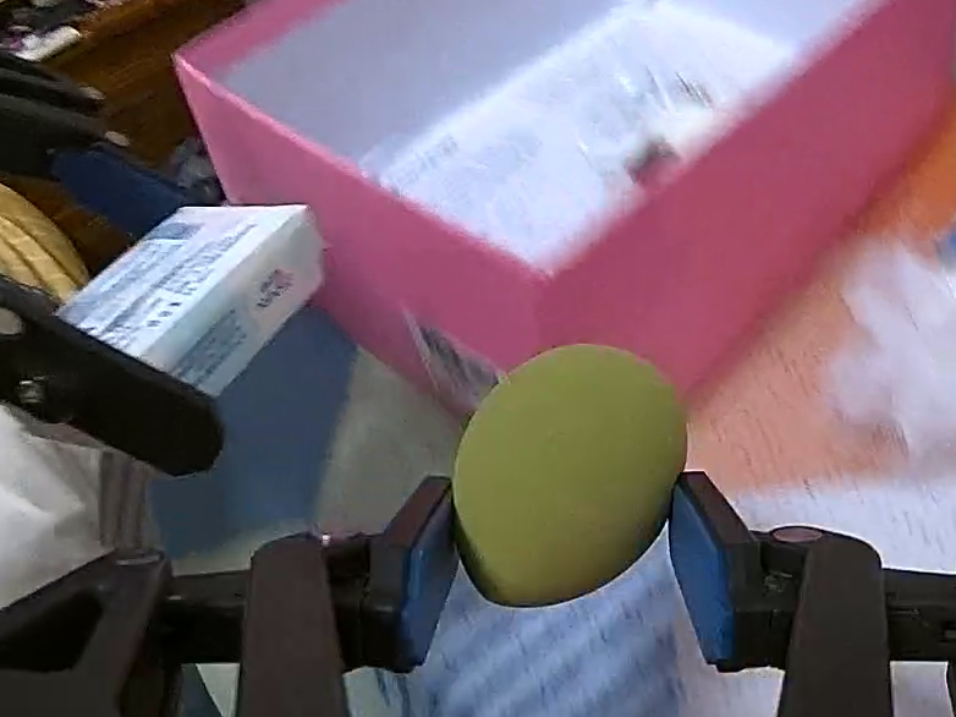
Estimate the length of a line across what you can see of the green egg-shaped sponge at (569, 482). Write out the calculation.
True size ≈ 4.0 cm
Edge pixels: (569, 345), (569, 597)
Size in the image = 597 − 345 = 252 px
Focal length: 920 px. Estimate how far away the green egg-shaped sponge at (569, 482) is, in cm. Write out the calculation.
Distance = focal length × true size / size in the image = 920 × 4.0 / 252 = 14.6 cm
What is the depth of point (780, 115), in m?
0.278
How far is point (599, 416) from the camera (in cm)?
14.0
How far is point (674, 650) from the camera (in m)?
0.260
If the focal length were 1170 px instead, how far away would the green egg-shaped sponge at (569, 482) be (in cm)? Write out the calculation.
Distance = focal length × true size / size in the image = 1170 × 4.0 / 252 = 18.6 cm
